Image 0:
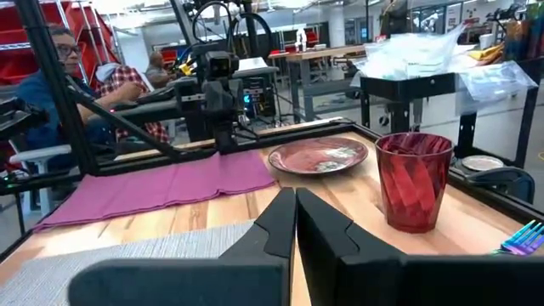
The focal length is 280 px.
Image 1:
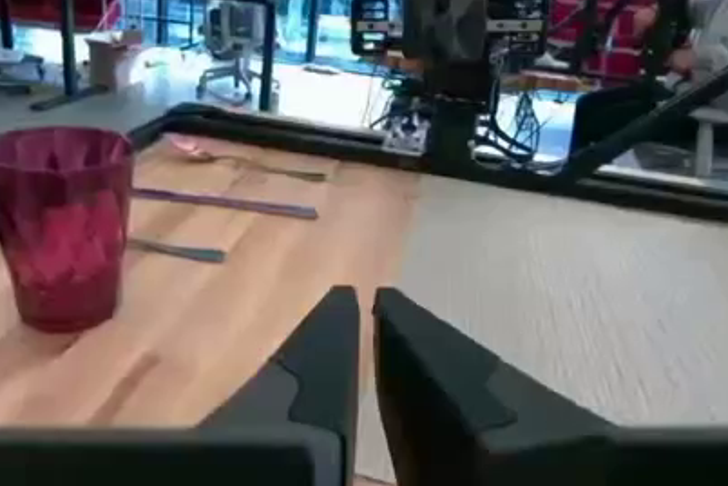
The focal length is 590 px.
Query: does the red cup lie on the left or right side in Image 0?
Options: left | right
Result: right
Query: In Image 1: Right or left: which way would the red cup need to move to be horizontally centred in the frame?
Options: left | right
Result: right
